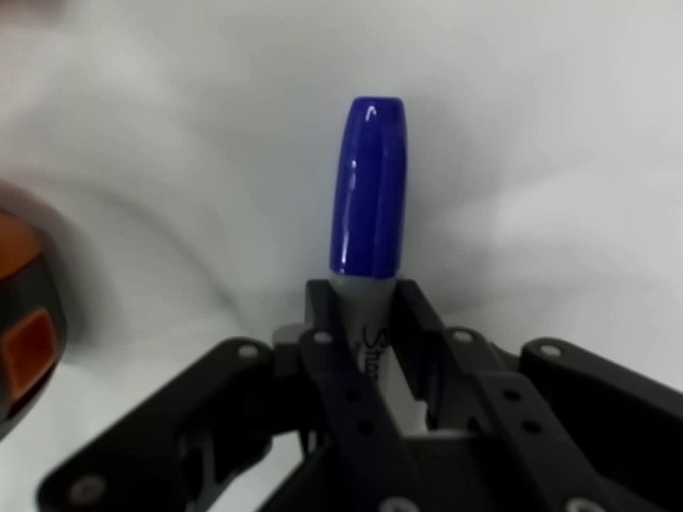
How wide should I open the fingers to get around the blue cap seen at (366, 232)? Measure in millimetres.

~18 mm

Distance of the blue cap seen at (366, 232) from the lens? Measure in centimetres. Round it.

~14 cm

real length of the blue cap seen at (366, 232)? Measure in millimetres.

~49 mm

